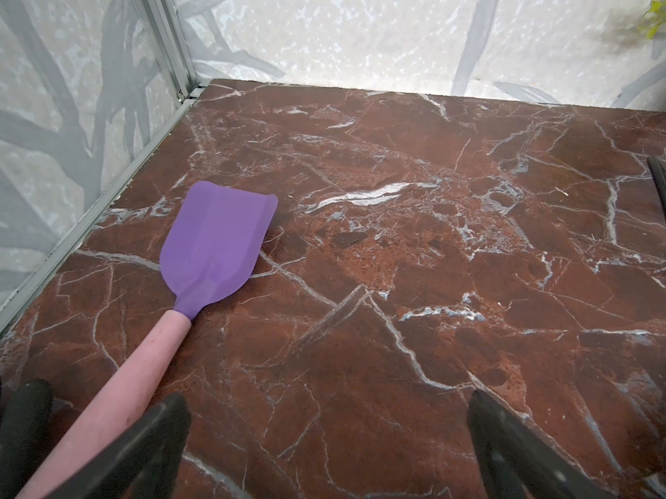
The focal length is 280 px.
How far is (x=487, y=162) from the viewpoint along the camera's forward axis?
11.01 inches

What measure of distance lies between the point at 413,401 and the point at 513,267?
122 mm

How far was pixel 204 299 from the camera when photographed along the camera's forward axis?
179 mm

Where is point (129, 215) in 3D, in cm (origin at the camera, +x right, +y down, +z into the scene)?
(-17.0, -2.7, 23.1)

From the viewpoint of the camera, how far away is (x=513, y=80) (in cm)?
36.7

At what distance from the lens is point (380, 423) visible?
150 mm

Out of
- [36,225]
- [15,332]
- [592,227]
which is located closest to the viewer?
[15,332]

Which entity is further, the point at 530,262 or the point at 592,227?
the point at 592,227

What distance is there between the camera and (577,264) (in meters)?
0.211

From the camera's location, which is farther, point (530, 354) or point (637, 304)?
point (637, 304)

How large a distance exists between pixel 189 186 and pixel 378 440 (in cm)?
23.9

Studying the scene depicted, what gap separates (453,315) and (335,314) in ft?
0.255

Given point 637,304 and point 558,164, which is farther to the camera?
point 558,164

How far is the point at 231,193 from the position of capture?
21.3cm

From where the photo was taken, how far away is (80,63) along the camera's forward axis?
0.275m

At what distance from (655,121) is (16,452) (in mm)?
595

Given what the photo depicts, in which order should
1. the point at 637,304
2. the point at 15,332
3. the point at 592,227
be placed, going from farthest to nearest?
the point at 592,227 → the point at 637,304 → the point at 15,332

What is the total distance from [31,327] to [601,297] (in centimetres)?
37.6

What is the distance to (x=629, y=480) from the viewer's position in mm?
138

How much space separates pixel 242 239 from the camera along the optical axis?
0.639 ft

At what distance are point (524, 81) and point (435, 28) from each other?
13.6cm

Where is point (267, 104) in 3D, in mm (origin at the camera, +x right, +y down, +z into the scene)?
(-80, -163, 336)

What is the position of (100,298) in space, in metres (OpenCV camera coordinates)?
(-0.157, 0.031, 0.186)
